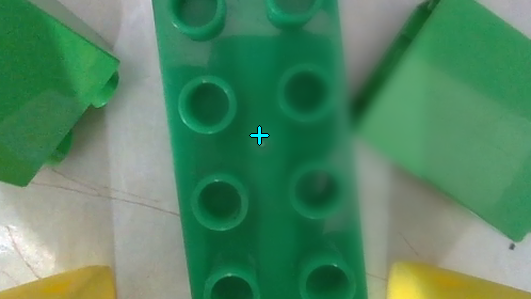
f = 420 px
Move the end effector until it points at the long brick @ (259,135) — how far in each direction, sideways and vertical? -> 0.1 cm to the right / 3.9 cm up
